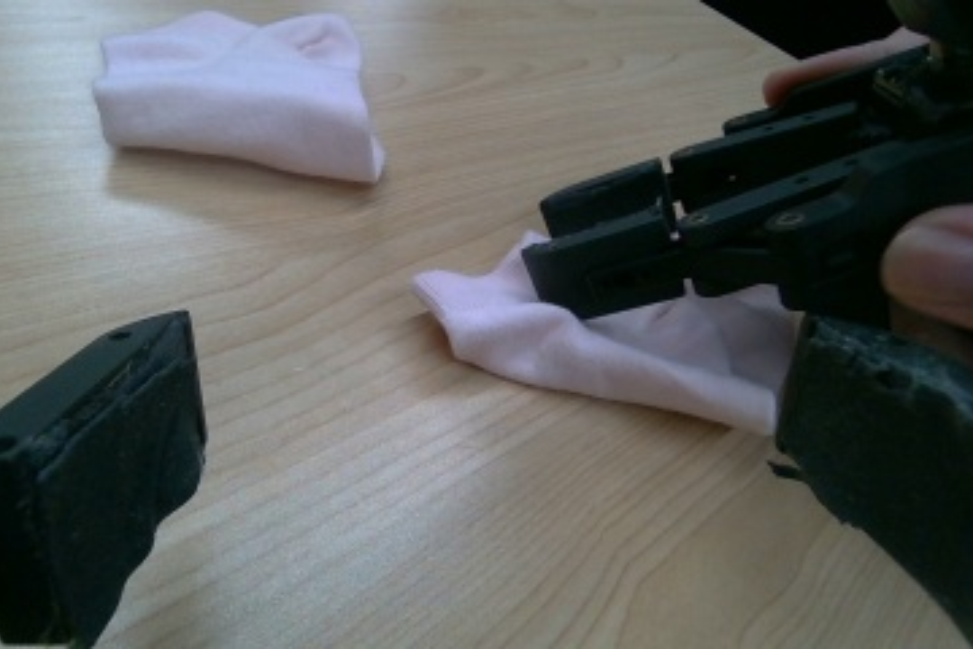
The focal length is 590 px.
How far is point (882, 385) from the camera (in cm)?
7.1
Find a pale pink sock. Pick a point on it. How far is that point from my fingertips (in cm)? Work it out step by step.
Where the fingertips would meet: pixel (482, 335), depth ~ 11.2 cm
Pale pink sock: pixel (220, 87), depth ~ 17.6 cm
Ahead = object depth - fingertip depth = 17.6 - 11.2 = 6.4 cm
Right of the fingertips ~ -7.3 cm
Down from the fingertips ~ -7.4 cm
Straight-line distance = sqrt(ahead**2 + right**2 + down**2) = sqrt(6.4**2 + (-7.3)**2 + (-7.4)**2) = 12.2 cm
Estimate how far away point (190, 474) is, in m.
0.084
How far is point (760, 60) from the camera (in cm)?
44.5
